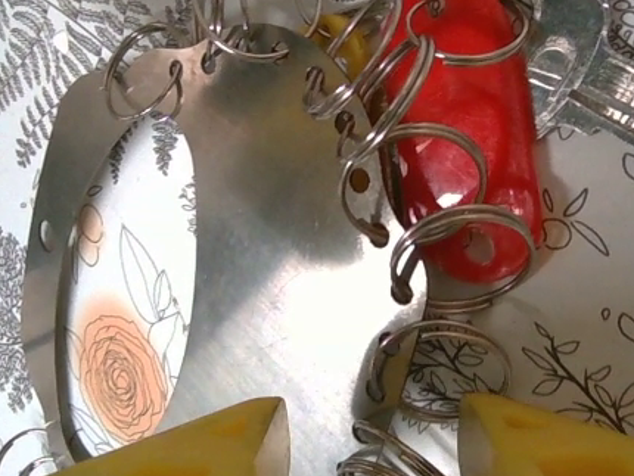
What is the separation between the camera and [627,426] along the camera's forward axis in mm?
86

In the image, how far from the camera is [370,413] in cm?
10.8

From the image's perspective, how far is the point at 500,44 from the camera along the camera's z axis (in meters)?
0.082

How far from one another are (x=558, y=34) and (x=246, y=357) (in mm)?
87

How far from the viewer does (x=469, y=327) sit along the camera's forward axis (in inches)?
3.86

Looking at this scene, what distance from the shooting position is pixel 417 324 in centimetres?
9.9

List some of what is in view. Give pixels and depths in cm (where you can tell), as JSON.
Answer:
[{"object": "keyring", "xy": [260, 189]}, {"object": "red-headed key", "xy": [466, 145], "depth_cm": 8.5}]

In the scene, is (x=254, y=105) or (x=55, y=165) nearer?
(x=254, y=105)

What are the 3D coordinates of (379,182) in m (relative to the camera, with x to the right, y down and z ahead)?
(0.010, -0.009, 0.095)

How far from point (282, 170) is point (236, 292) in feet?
0.101

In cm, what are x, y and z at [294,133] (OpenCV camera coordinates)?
(-0.4, -1.9, 10.6)

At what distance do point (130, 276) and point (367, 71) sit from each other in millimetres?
91

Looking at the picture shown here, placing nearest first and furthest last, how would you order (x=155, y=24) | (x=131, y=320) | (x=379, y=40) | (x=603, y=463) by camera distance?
(x=603, y=463), (x=379, y=40), (x=155, y=24), (x=131, y=320)

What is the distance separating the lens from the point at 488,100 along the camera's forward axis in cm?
8.4

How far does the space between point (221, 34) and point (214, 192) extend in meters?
0.033

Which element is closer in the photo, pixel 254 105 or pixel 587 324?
pixel 587 324

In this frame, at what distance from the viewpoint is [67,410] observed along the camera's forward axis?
0.185 metres

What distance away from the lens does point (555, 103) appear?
0.272ft
